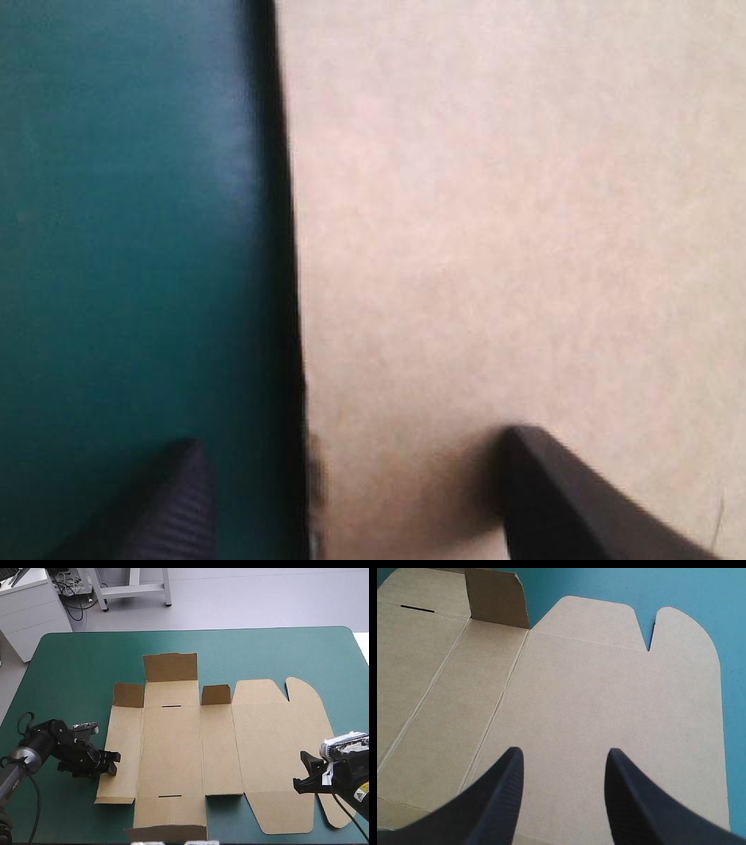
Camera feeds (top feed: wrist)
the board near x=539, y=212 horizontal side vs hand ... Right
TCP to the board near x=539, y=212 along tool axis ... 0.3 in
